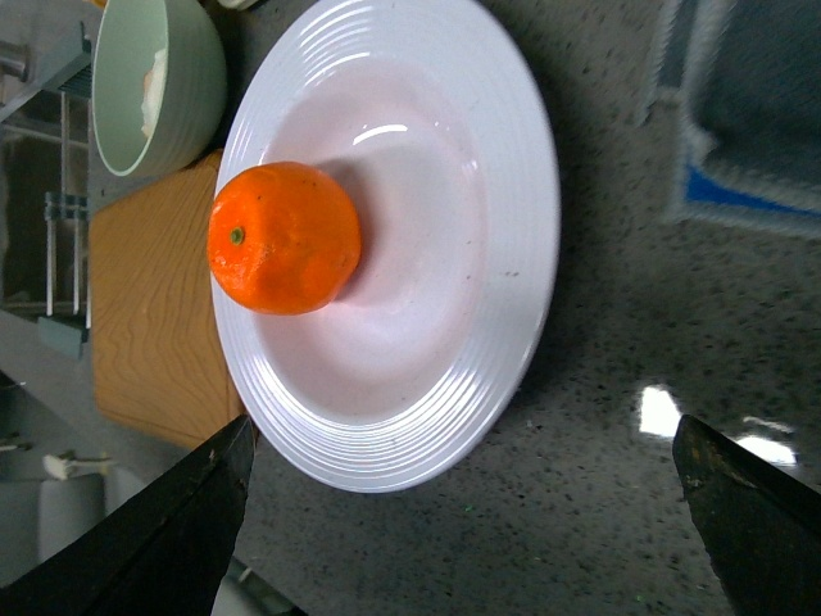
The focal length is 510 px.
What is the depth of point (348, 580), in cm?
28.4
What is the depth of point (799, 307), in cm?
14.6
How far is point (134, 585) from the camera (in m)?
0.064
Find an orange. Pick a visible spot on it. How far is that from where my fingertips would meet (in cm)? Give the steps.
Where the fingertips would meet: at (451, 429), depth ≈ 10.0 cm
Orange: at (284, 230), depth ≈ 22.4 cm
Forward = object depth - fingertip depth = 22.4 - 10.0 = 12.4 cm
Right of the fingertips ≈ -6.4 cm
Down from the fingertips ≈ -5.9 cm
Total distance = √(forward² + right² + down²) = √(12.4² + (-6.4)² + (-5.9)²) = 15.2 cm
